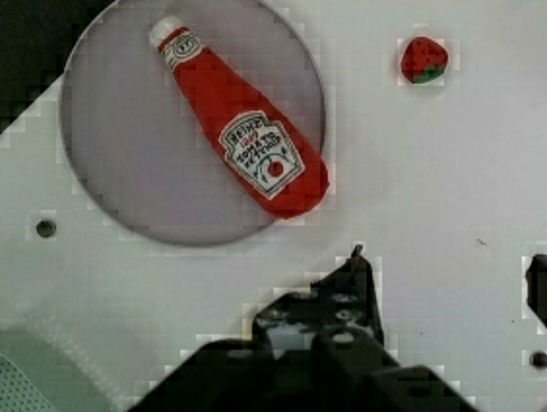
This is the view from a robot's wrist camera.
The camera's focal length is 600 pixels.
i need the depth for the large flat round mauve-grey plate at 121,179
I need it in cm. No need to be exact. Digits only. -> 53
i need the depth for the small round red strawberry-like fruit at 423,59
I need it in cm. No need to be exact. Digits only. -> 55
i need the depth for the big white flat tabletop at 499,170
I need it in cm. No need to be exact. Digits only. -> 56
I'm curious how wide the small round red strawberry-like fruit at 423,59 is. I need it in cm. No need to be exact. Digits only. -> 4
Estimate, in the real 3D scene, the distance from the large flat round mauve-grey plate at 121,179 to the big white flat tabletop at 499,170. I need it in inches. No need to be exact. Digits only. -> 14
